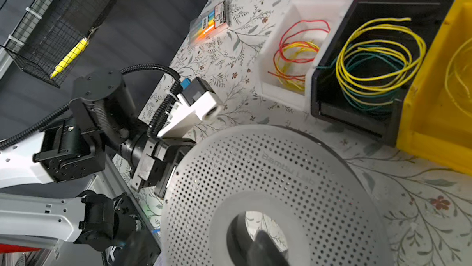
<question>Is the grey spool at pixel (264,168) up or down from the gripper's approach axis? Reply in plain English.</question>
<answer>It's down in the gripper's frame.</answer>
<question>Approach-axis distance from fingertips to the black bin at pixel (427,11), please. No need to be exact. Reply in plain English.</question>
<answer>Approximately 0.29 m.</answer>
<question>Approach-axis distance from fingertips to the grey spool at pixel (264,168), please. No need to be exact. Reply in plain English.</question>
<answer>Approximately 0.11 m.</answer>
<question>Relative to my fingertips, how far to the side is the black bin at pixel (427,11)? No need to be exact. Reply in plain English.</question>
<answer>Something like 0.30 m to the right.</answer>
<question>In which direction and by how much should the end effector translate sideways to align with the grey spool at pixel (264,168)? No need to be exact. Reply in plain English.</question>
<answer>0.06 m to the right, more or less.</answer>
